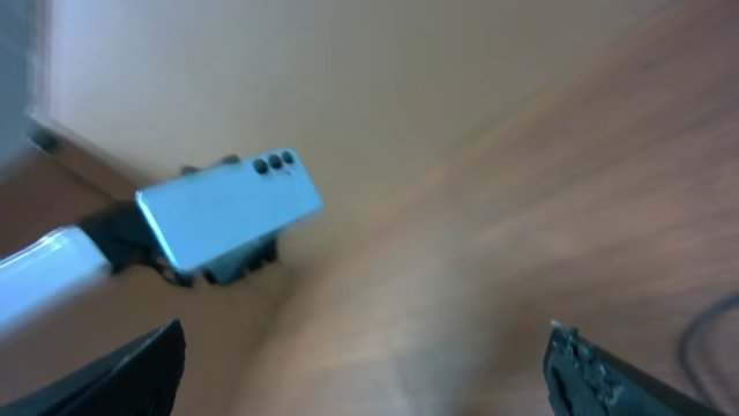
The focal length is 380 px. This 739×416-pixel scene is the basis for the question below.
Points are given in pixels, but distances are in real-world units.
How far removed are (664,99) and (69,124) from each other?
126.5 centimetres

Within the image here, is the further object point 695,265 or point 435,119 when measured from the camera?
point 435,119

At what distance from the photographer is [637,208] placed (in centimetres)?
34.4

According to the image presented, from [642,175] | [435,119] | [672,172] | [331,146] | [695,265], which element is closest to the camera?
[695,265]

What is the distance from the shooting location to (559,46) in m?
0.52

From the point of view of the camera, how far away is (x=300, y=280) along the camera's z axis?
45.49 inches

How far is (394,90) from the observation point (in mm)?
641

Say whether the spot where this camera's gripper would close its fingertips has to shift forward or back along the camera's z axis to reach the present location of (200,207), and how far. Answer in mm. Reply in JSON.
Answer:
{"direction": "forward", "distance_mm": 192}

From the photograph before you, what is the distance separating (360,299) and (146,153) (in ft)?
2.28

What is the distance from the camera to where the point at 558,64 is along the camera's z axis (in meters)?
0.53

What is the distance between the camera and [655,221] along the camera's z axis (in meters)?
0.32

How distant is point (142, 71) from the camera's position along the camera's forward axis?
778 mm

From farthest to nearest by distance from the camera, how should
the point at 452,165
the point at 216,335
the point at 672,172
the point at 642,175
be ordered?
the point at 216,335 > the point at 452,165 > the point at 642,175 > the point at 672,172

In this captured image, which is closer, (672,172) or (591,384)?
(591,384)

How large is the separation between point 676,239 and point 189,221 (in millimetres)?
380

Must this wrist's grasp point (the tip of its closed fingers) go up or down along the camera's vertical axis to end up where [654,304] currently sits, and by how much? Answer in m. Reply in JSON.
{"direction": "down", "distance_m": 0.038}

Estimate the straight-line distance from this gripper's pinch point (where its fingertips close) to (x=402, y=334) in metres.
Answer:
0.47

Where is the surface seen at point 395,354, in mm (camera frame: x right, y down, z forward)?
(41, 204, 519)

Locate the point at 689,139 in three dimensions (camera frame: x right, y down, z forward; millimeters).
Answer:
(303, -64, 346)

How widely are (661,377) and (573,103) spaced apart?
0.42 m

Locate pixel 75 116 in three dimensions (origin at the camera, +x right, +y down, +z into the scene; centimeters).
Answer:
(-74.9, -23.5, 95.7)

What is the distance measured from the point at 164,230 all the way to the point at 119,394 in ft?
0.73

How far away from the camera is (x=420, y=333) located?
1.640ft

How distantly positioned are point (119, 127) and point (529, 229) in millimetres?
979

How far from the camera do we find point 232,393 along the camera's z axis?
3.016ft

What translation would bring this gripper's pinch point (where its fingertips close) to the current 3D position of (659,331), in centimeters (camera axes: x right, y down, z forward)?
(21.0, 5.3, 16.9)
